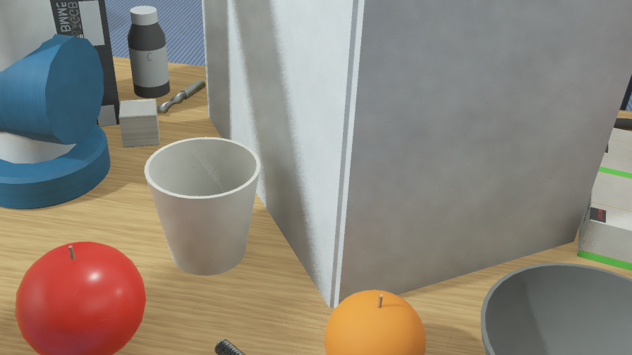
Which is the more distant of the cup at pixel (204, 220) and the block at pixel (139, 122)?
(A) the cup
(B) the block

B

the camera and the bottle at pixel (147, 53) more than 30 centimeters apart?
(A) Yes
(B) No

A

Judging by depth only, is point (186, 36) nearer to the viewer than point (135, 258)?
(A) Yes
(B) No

B

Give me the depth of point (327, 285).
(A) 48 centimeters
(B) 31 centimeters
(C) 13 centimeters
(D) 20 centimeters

A

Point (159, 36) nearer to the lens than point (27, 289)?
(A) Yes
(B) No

B

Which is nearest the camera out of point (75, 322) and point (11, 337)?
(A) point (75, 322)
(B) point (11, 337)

A

